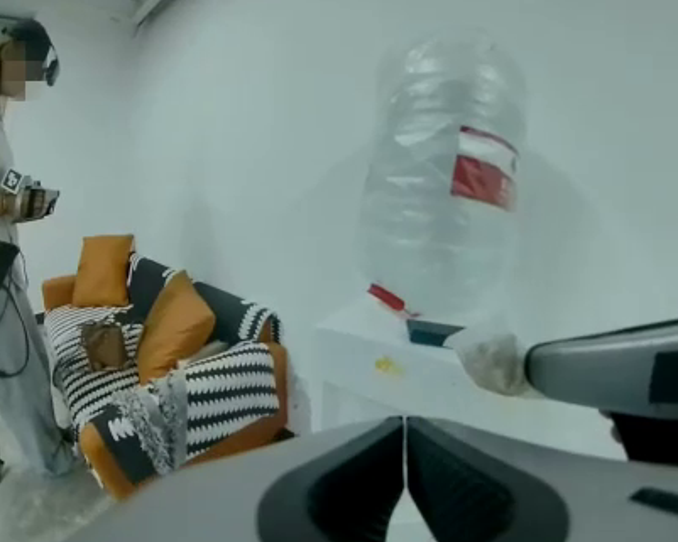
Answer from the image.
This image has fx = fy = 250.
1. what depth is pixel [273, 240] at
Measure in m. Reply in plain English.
Pixel [273, 240] has a depth from the camera of 0.916 m.
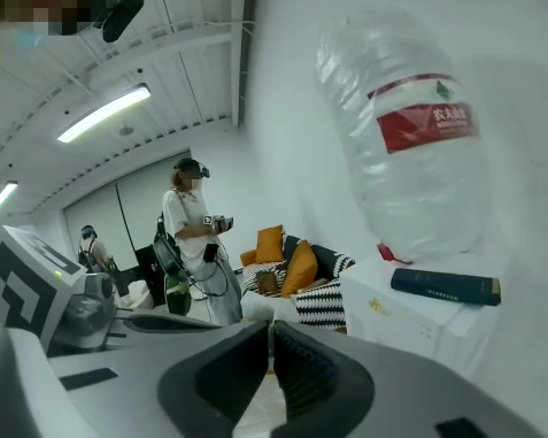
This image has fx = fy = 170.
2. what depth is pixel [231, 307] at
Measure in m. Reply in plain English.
Pixel [231, 307] has a depth from the camera of 1.301 m.
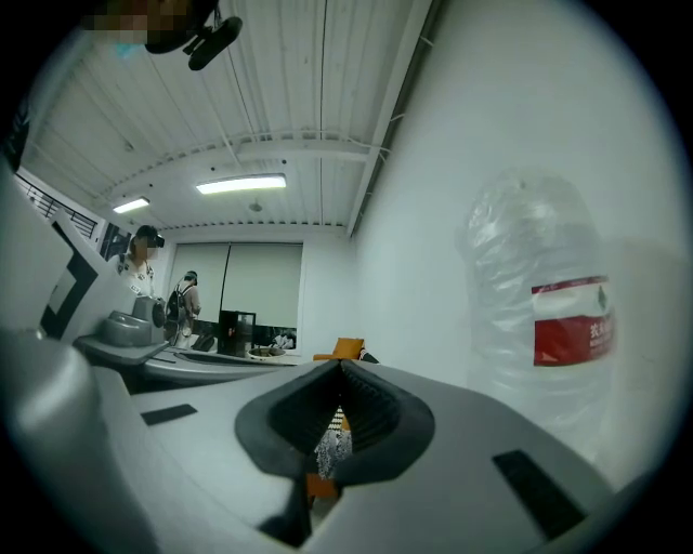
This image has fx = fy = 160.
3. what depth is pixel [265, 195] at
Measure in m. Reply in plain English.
Pixel [265, 195] has a depth from the camera of 2.293 m.
